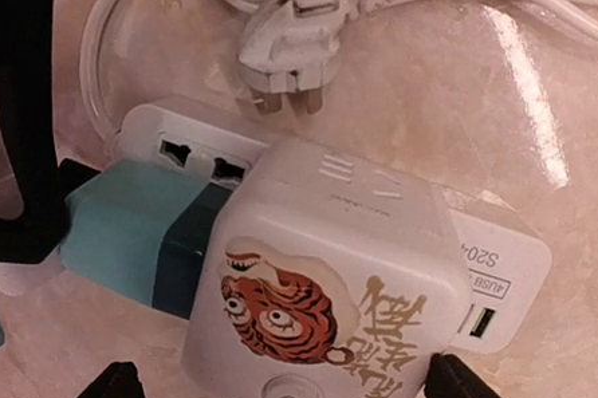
Query: A pointer held at the white power strip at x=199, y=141 should indicate the white plug block at x=333, y=290. Which way in the image does it aim horizontally, left or right?
A. right B. left
Result: A.
Query: Shifting the white plug block at x=333, y=290 which way, left or right in the camera view, would widen the horizontal gap between it and the white power strip?
A. right B. left
Result: A.
Query: Which statement about distance from the camera is true: the white plug block at x=333, y=290 is nearer or the white power strip is nearer?
A. the white power strip is nearer B. the white plug block is nearer
Result: B.
